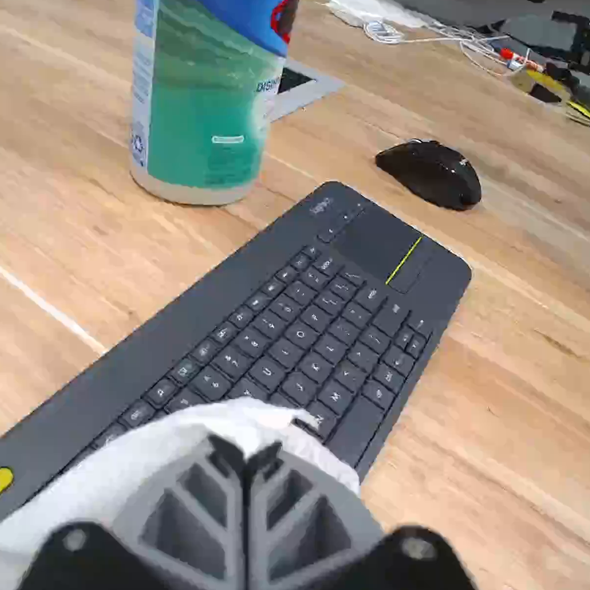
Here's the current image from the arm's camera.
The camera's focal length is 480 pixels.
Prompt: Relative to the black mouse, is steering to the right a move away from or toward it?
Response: toward

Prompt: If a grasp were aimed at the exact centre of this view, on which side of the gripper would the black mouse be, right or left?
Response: right

